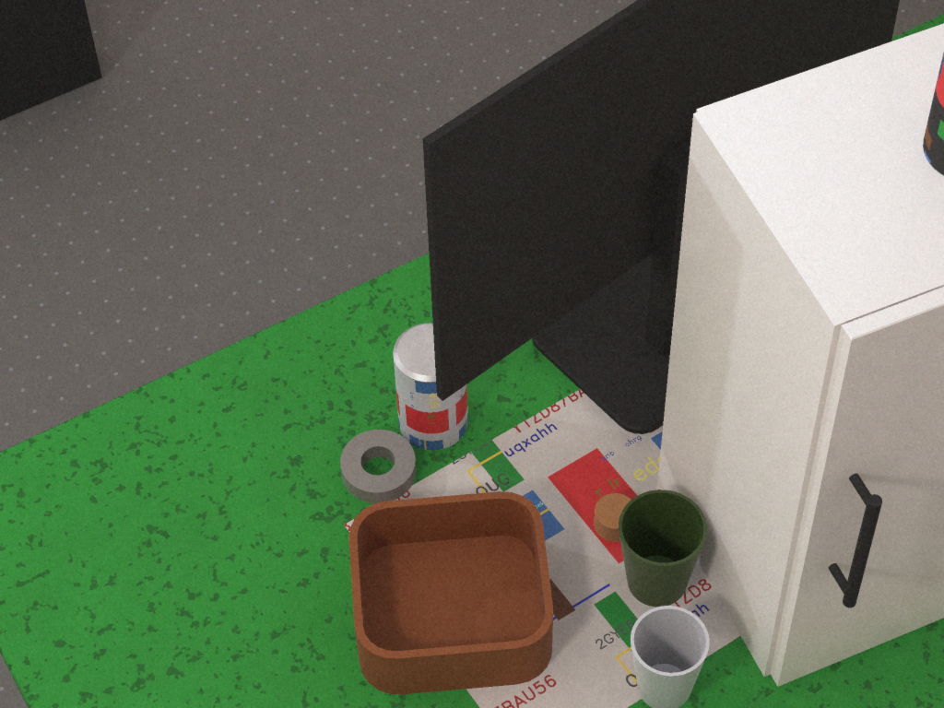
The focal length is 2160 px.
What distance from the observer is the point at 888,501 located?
169.5 centimetres

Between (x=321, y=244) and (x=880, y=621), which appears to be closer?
(x=880, y=621)

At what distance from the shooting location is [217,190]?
3.034 m

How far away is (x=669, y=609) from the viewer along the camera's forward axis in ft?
6.063

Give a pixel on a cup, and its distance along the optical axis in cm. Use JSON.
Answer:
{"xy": [668, 653], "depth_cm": 189.5}

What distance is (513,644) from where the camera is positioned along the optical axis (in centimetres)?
184.9

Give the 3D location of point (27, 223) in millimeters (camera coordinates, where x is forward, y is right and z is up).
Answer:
(3006, -618, 181)

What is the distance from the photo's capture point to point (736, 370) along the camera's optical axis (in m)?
1.696

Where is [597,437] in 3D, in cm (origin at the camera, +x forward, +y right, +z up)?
(205.2, 11.9, -7.9)

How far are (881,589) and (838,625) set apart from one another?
51mm

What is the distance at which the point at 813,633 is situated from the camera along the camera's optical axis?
1.836 m

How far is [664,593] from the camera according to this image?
75.45 inches

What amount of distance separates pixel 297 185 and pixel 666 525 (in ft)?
4.067

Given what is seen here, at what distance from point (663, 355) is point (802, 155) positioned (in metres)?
0.547

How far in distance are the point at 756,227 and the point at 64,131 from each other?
1.757 metres

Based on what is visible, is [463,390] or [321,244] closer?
[463,390]

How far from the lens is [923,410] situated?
1598 millimetres

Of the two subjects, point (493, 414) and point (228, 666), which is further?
point (493, 414)
